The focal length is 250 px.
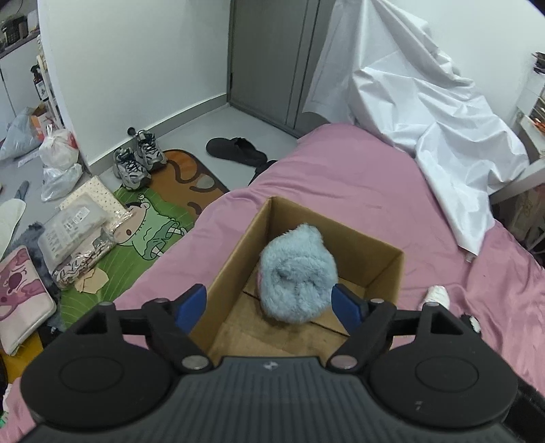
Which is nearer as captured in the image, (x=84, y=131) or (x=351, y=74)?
(x=351, y=74)

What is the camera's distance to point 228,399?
0.046 meters

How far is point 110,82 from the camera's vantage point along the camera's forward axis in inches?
31.60

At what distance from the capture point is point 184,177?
1027 millimetres

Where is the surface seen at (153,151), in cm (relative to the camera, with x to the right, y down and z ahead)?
(-51.0, -33.0, 98.9)

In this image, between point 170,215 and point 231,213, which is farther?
point 170,215

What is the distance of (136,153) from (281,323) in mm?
1015

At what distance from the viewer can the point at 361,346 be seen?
6.7 cm

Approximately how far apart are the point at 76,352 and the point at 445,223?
511mm

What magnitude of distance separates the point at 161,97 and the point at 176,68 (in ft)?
0.555

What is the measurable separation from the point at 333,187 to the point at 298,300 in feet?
0.767

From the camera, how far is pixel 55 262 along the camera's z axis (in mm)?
635

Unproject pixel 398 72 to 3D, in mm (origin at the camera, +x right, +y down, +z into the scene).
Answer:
(334, -401, 505)

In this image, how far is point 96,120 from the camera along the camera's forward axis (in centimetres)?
86.1

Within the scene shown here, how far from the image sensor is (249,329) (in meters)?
0.271

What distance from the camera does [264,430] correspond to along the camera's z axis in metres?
0.038

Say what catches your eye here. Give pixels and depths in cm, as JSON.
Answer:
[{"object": "cardboard box", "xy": [235, 262], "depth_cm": 22.9}]

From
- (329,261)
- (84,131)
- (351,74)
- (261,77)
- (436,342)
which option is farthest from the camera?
(261,77)
